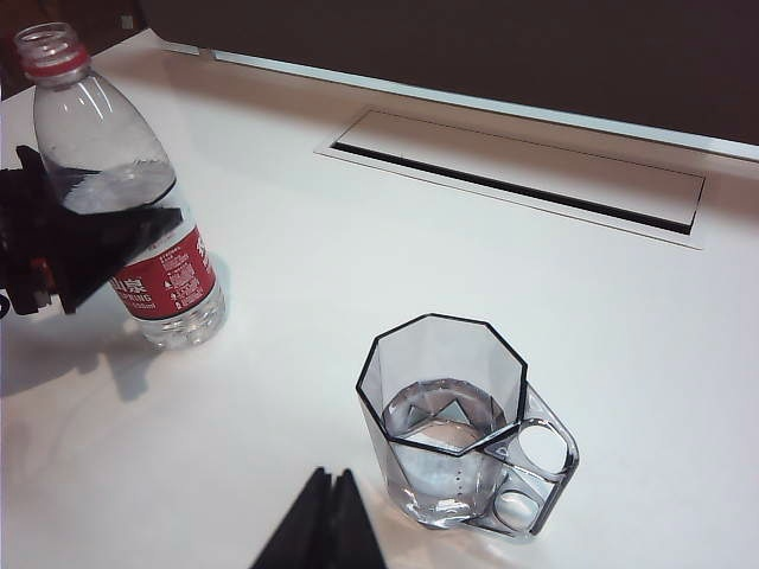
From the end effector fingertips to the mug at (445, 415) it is 0.248 m.
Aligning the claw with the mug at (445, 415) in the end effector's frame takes 0.042 m to the right and 0.164 m down.
